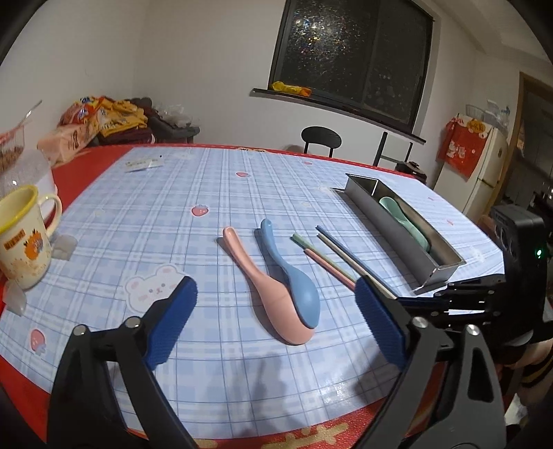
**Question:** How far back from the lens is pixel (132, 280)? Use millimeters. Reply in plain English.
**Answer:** It's 165 millimetres away.

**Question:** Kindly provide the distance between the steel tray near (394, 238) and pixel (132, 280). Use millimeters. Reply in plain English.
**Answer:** It comes to 343 millimetres.

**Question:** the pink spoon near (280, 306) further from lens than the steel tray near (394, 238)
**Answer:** no

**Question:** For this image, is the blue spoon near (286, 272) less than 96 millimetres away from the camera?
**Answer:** no

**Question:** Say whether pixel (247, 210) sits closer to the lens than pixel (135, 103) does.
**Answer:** yes

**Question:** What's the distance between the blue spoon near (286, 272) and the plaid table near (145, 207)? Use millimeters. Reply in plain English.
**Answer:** That's roughly 223 millimetres.

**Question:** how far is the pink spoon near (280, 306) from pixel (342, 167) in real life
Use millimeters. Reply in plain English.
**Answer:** Around 537 millimetres.

